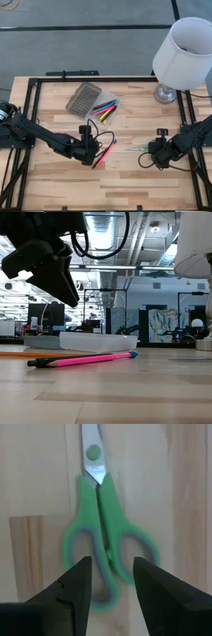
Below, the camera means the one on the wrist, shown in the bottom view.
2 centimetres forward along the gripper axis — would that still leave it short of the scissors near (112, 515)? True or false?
True.
